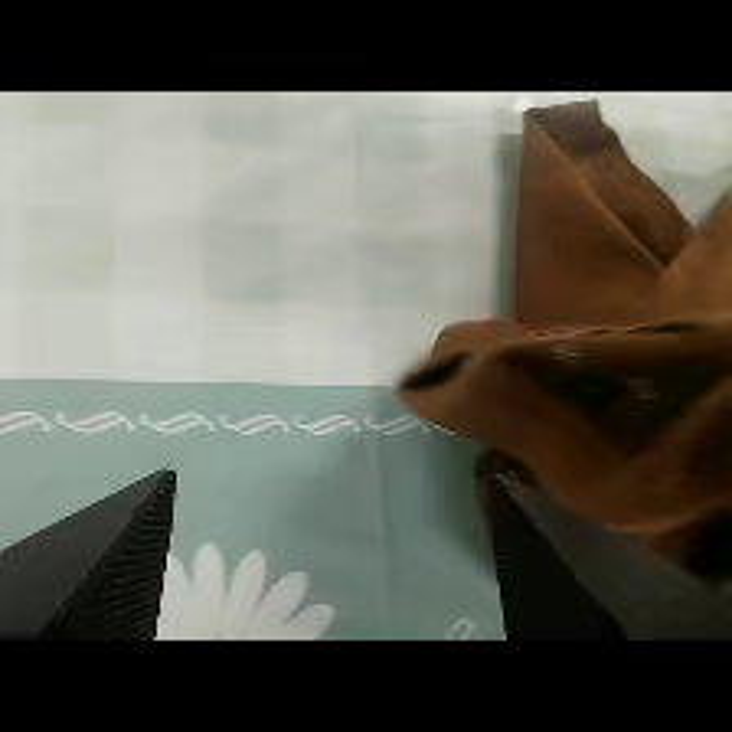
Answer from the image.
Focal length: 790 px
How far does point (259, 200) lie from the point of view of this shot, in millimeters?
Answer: ~379mm
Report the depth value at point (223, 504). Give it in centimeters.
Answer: ~34.8cm
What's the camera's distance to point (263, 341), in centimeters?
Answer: ~36.7cm
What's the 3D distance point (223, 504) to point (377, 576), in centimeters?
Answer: ~7.9cm
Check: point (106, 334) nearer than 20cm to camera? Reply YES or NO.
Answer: NO
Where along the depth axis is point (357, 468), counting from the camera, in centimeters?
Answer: ~36.9cm
